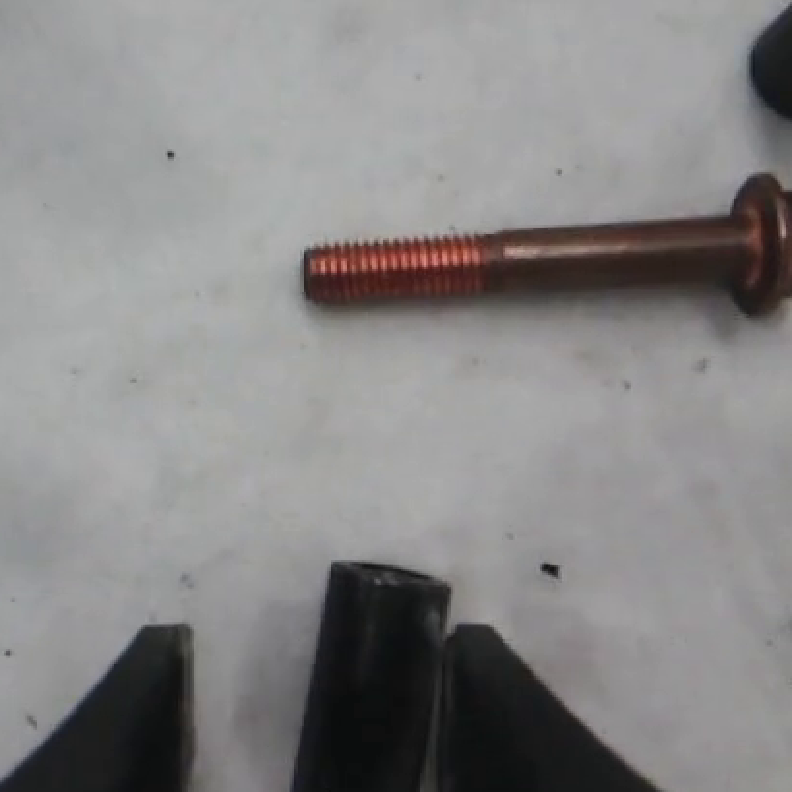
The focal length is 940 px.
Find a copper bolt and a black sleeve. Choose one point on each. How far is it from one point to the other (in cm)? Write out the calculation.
Copper bolt: pixel (572, 254), depth ~ 13.1 cm
Black sleeve: pixel (372, 698), depth ~ 11.9 cm
Difference in the image plane ~ 6.4 cm
Depth difference = 13.1 - 11.9 = 1.2 cm
Total distance = sqrt(difference in the image plane**2 + depth difference**2) = sqrt(6.4**2 + 1.2**2) = 6.5 cm
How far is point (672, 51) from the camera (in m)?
0.140
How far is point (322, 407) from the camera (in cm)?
13.9
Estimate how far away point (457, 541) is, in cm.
13.9
